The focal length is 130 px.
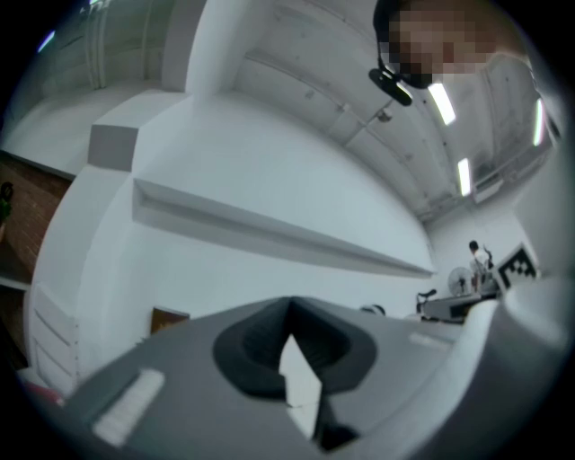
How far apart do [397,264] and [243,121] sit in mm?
2190

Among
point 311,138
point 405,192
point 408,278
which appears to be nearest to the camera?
point 311,138

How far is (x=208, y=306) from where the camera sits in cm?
50.3

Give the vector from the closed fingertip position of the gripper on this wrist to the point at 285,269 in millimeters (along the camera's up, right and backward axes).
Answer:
(-168, -24, -637)

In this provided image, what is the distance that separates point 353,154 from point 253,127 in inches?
61.01

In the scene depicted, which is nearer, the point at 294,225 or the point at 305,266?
the point at 294,225

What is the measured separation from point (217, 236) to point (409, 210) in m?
3.532

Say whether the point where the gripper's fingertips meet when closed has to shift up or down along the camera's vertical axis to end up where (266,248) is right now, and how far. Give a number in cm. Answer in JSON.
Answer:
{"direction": "down", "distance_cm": 4.9}

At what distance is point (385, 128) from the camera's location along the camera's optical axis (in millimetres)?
1472

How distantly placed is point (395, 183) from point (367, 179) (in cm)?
120.9

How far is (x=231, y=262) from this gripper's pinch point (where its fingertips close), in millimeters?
601

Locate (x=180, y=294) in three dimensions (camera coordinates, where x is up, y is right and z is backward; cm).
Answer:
(-28.0, -47.0, -46.5)

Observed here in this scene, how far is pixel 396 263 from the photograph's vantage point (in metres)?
1.337

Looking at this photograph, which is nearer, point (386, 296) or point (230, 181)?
point (230, 181)

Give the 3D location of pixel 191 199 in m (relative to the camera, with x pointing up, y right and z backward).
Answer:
(0.140, -0.446, -0.544)

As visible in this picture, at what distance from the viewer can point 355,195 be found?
47.07 inches

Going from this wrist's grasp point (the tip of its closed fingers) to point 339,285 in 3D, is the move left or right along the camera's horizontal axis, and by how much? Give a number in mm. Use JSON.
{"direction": "right", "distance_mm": 350}

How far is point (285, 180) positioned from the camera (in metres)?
0.804

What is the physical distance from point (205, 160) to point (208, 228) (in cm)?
36.1

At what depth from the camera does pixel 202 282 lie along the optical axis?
532 millimetres

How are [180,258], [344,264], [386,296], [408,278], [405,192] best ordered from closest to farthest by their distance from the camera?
[180,258], [344,264], [386,296], [408,278], [405,192]

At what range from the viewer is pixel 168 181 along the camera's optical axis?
46.9 cm

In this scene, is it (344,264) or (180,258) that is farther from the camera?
(344,264)

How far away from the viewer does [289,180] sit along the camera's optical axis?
82.4cm

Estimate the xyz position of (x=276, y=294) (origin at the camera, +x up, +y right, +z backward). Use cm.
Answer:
(-33.7, -6.2, -66.8)

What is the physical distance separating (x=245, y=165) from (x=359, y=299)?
1232mm

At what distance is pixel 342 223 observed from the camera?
2.973ft
